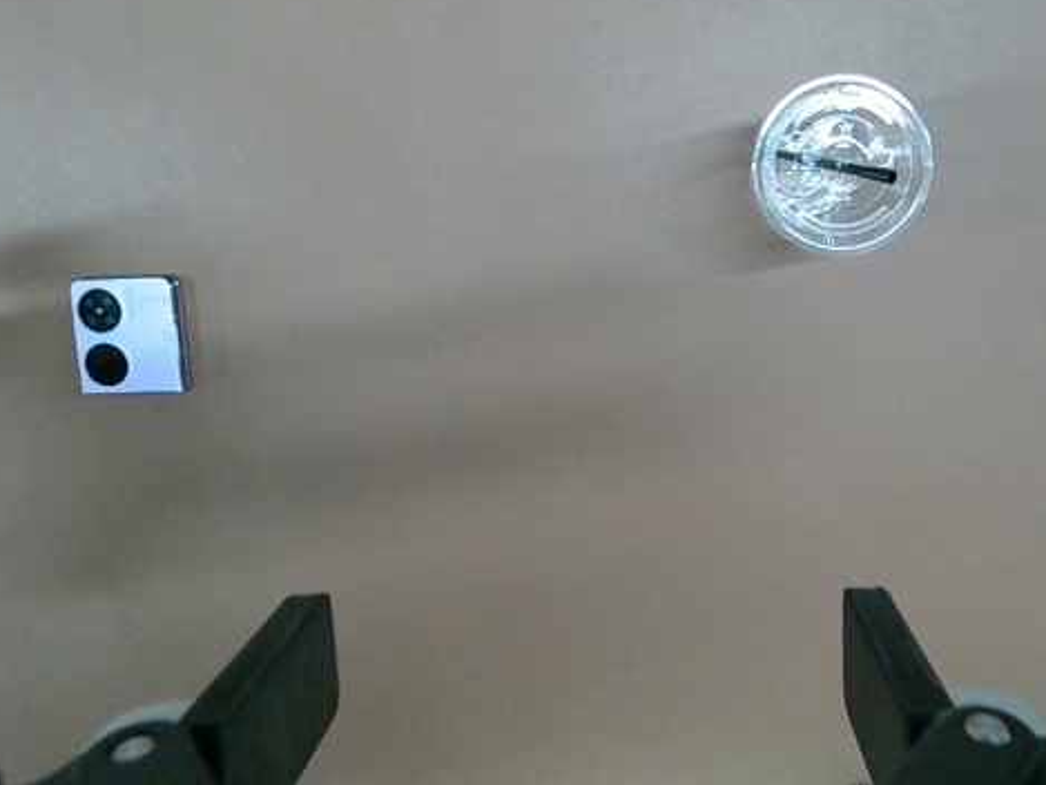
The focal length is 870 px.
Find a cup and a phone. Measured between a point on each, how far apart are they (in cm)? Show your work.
Cup: at (844, 166), depth ≈ 46.6 cm
Phone: at (132, 335), depth ≈ 61.8 cm
Offset across the image ≈ 48.8 cm
Depth offset = 61.8 - 46.6 = 15.2 cm
Distance = √(offset across the image² + depth offset²) = √(48.8² + 15.2²) = 51.1 cm
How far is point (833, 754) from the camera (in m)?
0.678
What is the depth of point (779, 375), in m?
0.632
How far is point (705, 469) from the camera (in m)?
0.644
